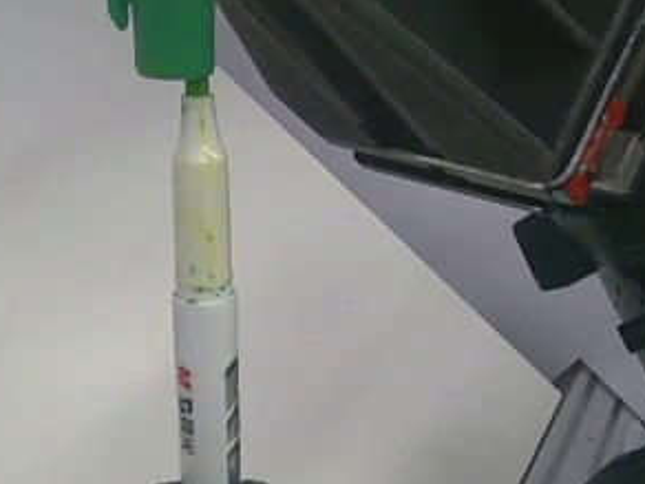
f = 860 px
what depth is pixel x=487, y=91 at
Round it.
approximately 6 inches

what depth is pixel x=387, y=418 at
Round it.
approximately 22 inches

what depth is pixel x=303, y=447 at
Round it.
approximately 20 inches

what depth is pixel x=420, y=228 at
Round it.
approximately 31 inches

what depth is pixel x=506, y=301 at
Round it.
approximately 30 inches

